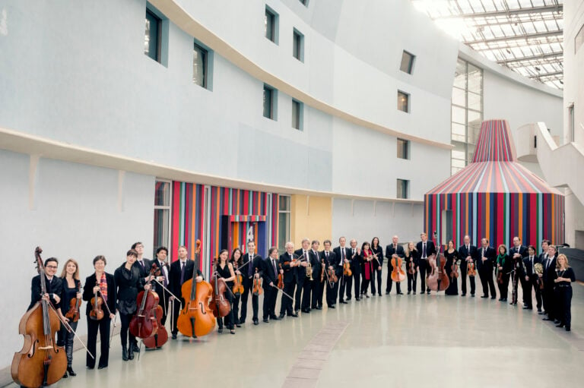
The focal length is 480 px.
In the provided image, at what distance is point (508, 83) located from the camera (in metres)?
31.6

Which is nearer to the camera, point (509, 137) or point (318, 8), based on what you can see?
point (318, 8)

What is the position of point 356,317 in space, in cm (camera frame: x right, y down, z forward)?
(140, 269, 1052)

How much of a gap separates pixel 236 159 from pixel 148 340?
594cm

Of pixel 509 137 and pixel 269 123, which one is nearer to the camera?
pixel 269 123

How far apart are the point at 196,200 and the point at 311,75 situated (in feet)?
22.1

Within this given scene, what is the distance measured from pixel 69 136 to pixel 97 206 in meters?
1.45

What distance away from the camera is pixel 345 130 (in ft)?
62.3

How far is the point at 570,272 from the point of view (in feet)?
30.9

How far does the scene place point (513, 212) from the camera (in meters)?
18.5

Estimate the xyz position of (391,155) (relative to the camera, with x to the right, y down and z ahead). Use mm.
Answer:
(4522, -1767, 22078)

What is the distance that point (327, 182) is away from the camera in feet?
58.0

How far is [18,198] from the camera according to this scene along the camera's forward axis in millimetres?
6480

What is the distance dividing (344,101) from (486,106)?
15.9m

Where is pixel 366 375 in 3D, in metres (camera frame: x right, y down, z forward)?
(1.03, 2.53, 6.74)

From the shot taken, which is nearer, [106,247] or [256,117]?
[106,247]

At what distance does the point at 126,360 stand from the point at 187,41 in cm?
665

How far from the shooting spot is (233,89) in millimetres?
12375

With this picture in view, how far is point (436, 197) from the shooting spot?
67.6 ft

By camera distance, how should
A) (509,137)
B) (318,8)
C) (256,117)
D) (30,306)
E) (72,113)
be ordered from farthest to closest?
(509,137) → (318,8) → (256,117) → (72,113) → (30,306)

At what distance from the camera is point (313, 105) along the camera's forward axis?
650 inches

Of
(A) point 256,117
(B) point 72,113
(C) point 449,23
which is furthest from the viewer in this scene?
(C) point 449,23

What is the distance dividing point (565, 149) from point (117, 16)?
1097cm
